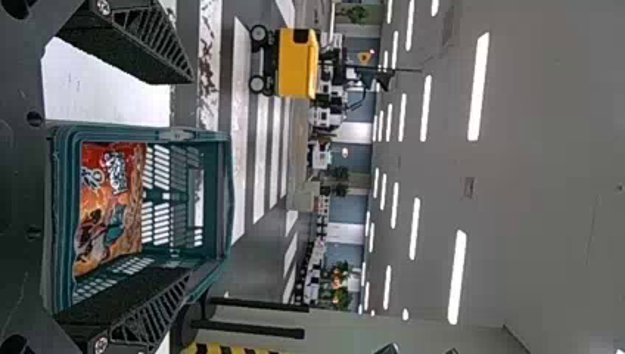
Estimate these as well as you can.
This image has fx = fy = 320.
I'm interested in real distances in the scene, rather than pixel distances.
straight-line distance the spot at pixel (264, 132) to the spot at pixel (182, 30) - 2.4 m
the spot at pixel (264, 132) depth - 4.4 m
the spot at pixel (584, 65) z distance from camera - 2.2 m
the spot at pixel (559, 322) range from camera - 2.3 m
